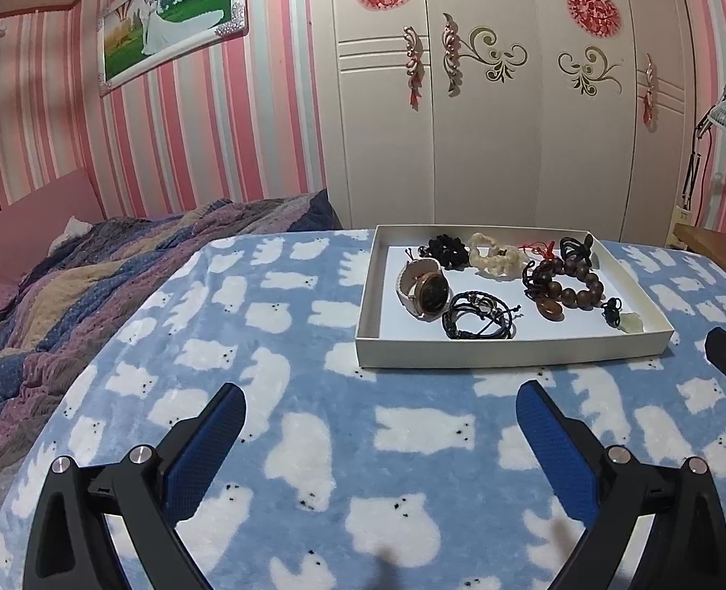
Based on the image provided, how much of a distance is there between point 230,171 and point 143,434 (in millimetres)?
1939

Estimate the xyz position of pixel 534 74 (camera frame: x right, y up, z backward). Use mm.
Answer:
(540, 712, -782)

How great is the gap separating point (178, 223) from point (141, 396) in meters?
1.46

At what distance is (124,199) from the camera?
6.695 ft

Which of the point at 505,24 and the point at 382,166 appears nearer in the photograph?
the point at 505,24

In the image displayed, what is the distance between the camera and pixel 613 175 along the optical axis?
33.25 inches

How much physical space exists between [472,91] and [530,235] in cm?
74.9

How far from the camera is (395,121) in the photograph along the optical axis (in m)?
1.03

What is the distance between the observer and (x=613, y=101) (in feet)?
2.33

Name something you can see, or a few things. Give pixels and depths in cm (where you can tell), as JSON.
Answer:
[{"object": "black scrunchie", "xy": [446, 250], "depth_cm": 44.8}, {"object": "cream scrunchie", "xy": [494, 258], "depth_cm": 37.9}, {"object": "shallow white tray", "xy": [513, 351], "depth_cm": 25.5}, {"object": "striped quilt", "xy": [58, 284]}, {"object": "rose-gold watch", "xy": [427, 292], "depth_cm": 32.8}, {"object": "pale green pendant", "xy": [631, 323], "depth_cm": 27.6}]

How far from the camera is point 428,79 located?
0.92m

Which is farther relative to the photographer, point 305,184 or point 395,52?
point 305,184

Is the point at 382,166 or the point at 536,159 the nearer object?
the point at 536,159

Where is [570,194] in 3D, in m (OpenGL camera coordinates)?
(0.714, 0.350, -0.943)

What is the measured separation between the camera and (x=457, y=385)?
261 mm

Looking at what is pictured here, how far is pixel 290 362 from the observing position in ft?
0.97

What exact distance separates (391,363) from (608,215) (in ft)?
3.70

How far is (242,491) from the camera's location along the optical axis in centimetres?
19.0
